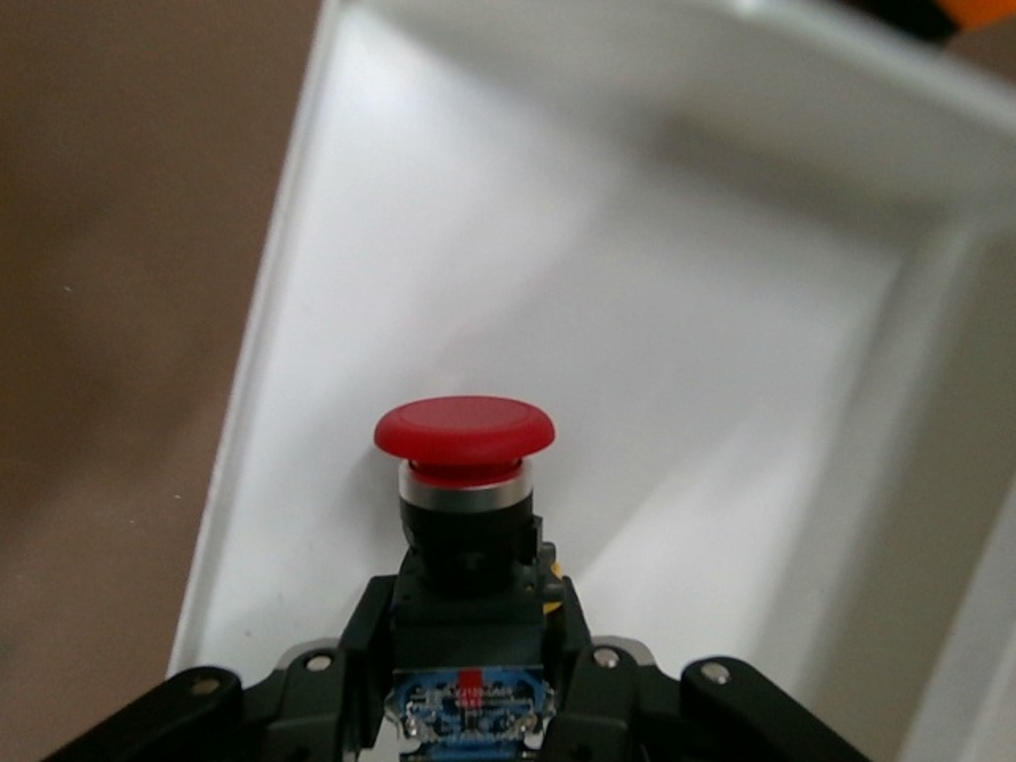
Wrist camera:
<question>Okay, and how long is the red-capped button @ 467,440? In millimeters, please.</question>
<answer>37 mm</answer>
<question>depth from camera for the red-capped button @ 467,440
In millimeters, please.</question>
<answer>122 mm</answer>
